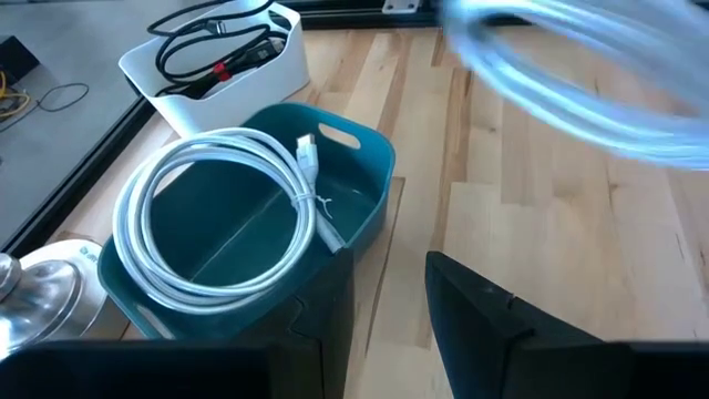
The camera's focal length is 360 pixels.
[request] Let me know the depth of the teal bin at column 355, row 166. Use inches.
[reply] 12.8
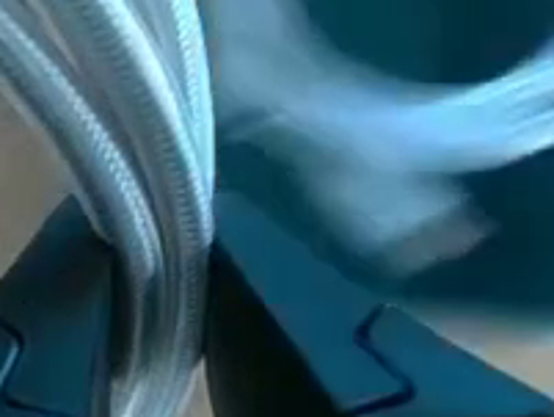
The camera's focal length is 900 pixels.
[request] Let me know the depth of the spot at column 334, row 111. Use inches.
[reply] 10.4
